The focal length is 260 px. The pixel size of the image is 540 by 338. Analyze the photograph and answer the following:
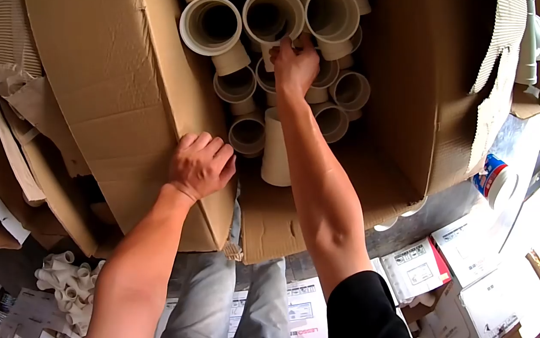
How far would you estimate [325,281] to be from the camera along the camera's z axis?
1.023 ft

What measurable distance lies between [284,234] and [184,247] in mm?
236

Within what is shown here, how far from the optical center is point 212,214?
0.548 m

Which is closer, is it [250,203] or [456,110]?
[456,110]

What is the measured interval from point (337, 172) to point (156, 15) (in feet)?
1.191

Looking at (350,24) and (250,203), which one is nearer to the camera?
(350,24)

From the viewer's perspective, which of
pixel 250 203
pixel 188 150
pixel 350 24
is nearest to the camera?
pixel 188 150

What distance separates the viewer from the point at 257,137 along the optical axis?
0.877 meters

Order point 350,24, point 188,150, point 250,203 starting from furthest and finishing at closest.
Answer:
point 250,203 > point 350,24 > point 188,150

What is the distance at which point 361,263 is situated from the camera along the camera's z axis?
0.295m

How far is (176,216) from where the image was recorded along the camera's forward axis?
0.390m

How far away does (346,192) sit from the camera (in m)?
0.351

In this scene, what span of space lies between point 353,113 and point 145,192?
0.661m

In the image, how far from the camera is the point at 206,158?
430 mm

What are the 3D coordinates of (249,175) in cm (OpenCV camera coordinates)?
(-6.4, 2.1, 83.6)

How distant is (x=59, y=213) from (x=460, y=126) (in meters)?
0.998

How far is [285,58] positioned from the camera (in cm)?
41.0

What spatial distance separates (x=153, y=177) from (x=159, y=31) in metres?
0.268

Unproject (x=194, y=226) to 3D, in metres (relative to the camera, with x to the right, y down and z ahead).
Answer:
(-0.158, 0.124, 0.537)

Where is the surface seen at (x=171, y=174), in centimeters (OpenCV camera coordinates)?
(-17.6, 1.2, 45.3)

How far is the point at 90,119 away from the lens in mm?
399

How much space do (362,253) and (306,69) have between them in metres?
0.298
